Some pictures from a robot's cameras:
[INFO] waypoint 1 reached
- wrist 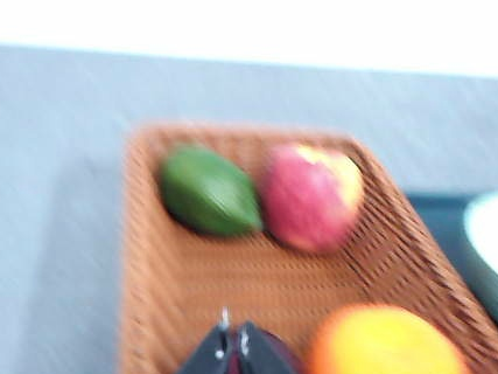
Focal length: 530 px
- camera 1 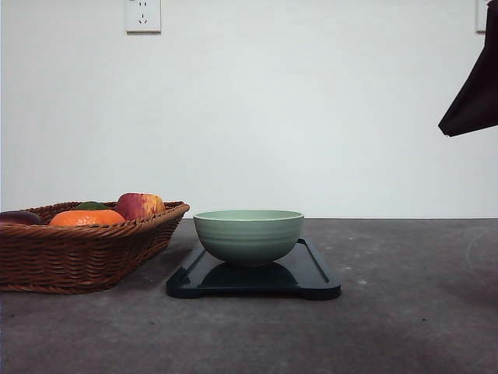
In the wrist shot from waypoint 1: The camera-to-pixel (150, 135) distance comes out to 0.41m.
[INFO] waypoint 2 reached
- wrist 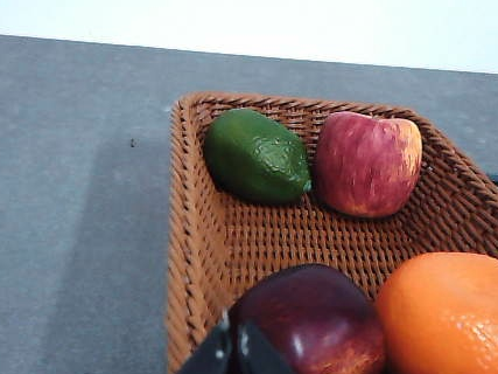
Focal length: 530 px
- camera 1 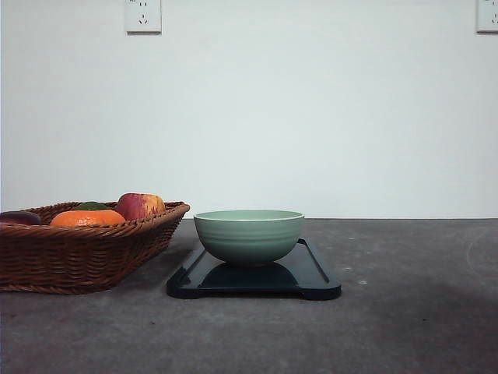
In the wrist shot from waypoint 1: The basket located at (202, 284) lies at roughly 0.36m from the camera.
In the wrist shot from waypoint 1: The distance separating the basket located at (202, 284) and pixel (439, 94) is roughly 0.51m.
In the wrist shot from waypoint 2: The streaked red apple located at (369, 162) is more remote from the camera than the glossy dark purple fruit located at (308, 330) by 0.14m.
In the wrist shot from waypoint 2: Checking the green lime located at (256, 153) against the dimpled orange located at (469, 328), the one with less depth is the dimpled orange.
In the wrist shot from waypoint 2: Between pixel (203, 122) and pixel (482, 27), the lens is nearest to pixel (203, 122).
